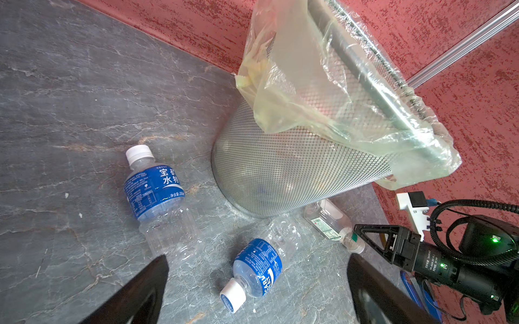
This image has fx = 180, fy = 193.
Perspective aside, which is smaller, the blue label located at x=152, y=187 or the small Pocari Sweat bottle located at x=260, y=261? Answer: blue label
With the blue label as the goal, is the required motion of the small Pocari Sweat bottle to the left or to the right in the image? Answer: left
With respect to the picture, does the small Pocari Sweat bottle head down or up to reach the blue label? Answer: up
